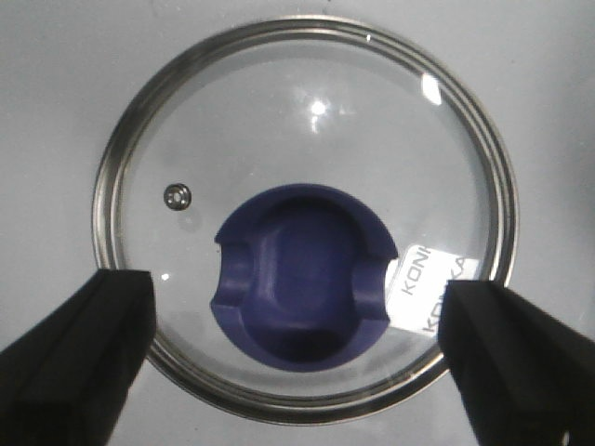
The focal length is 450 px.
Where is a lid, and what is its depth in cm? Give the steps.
Position in the image: (304, 106)
Opposite edges: (185, 387), (416, 48)
Apparent size = sqrt((416 - 185)^2 + (387 - 48)^2) = 410 px
True size ≈ 17.3 cm
Depth = focal length * true size / apparent size = 450 * 17.3 / 410 = 19.0 cm
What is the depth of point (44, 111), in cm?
18.9
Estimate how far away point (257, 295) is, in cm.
14.6
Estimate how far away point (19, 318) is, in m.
0.205
